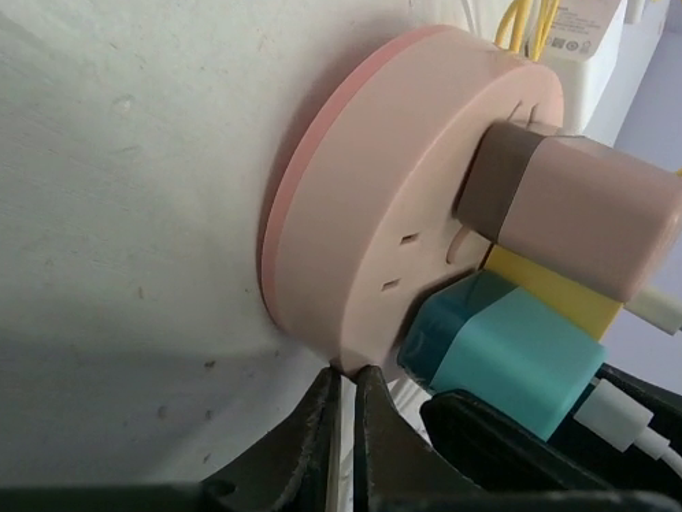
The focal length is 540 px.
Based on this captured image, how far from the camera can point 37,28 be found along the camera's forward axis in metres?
0.076

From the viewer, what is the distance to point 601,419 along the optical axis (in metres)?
0.143

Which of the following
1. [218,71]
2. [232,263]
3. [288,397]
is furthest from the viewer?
[288,397]

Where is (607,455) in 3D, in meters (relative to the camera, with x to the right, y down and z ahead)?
(0.081, 0.061, 0.153)

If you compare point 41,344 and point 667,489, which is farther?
point 667,489

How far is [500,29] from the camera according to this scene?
0.643ft

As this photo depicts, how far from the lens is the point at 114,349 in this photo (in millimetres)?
105

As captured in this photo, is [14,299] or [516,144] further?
[516,144]

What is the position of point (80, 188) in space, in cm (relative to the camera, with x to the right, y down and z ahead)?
(-4.1, -1.1, 8.8)

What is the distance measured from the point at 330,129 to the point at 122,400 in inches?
2.83

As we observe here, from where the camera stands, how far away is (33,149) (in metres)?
0.080

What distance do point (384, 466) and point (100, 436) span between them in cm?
6.4

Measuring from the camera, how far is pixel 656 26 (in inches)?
24.68

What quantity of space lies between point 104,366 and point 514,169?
0.096m

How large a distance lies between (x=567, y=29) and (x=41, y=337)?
0.790 ft

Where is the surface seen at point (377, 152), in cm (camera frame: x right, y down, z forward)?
(0.8, -2.1, 11.2)

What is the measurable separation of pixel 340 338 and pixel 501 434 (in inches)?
1.75

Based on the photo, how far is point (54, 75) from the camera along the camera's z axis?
0.079 metres

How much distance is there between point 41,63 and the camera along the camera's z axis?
0.077 metres

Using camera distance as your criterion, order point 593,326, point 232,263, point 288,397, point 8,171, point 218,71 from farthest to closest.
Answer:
point 288,397, point 593,326, point 232,263, point 218,71, point 8,171

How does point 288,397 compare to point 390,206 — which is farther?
point 288,397

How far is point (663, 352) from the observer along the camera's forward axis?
2.120 ft

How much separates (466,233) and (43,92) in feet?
0.327
